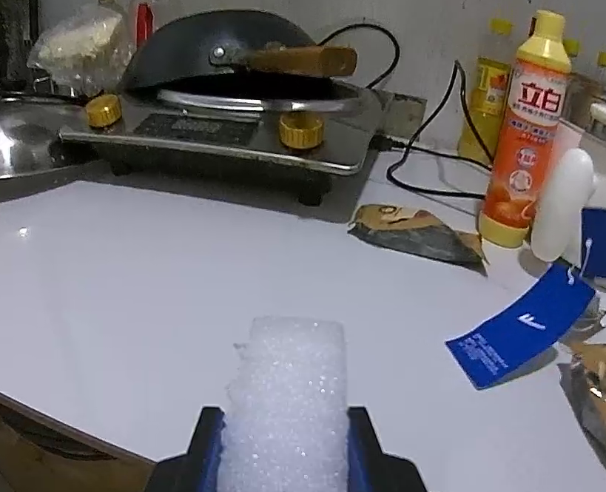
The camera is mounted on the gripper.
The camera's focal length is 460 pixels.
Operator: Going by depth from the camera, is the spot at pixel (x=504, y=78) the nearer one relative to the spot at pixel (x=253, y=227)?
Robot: nope
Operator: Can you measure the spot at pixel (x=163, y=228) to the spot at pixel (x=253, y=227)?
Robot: 81 millimeters
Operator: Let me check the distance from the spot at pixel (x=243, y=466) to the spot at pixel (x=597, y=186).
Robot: 391 millimeters
